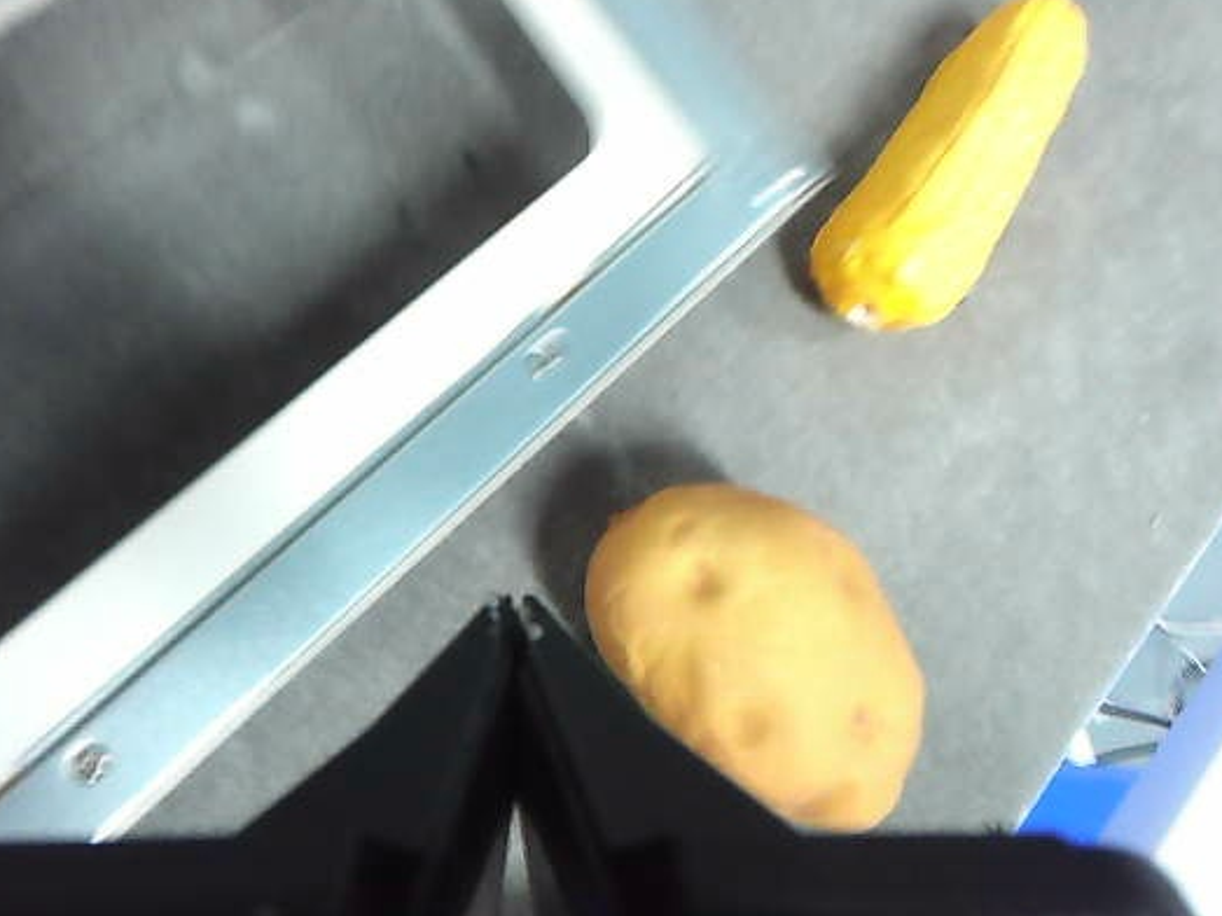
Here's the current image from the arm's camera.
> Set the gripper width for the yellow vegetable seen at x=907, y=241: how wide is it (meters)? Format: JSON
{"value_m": 0.04}
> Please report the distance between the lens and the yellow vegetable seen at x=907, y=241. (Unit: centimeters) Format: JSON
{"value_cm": 29}
